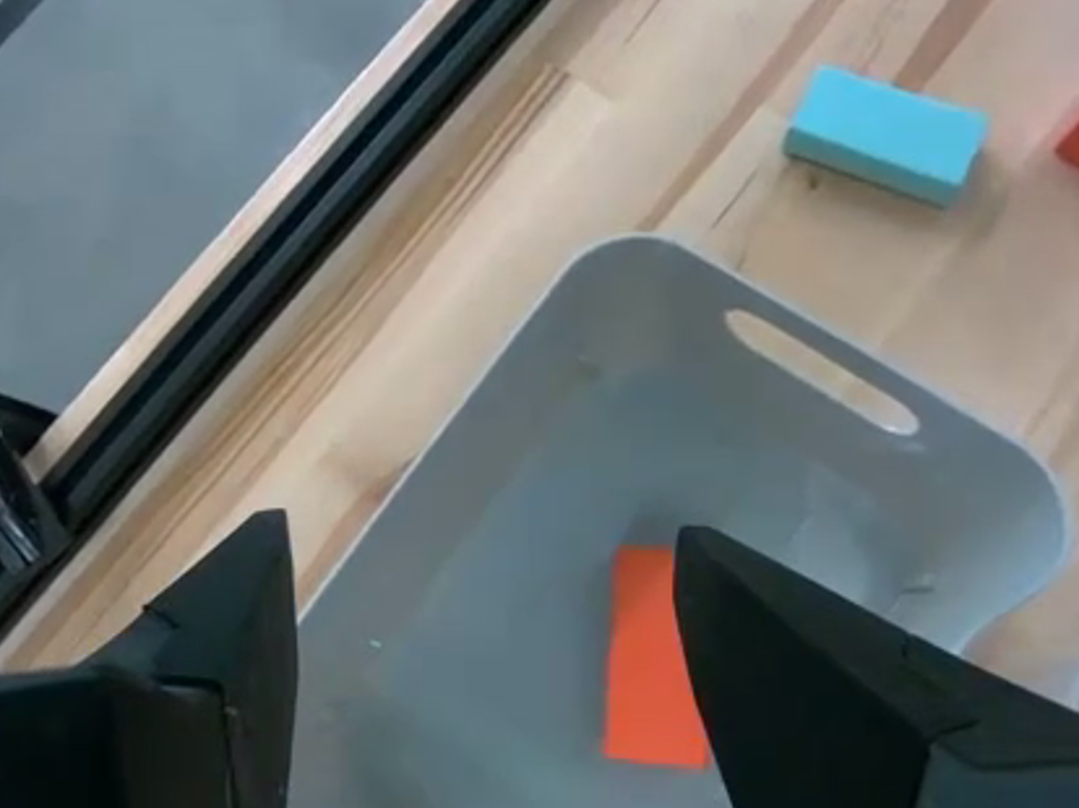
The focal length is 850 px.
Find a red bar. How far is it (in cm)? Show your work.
Position in the image: (655, 663)
Opposite edges: (656, 548), (656, 764)
Size in pixels = 764 - 548 = 216 px
True size ≈ 6.1 cm
Depth = focal length · true size / size in pixels = 850 · 6.1 / 216 = 24.0 cm
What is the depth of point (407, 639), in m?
0.288
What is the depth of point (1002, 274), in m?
0.287
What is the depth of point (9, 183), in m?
1.472
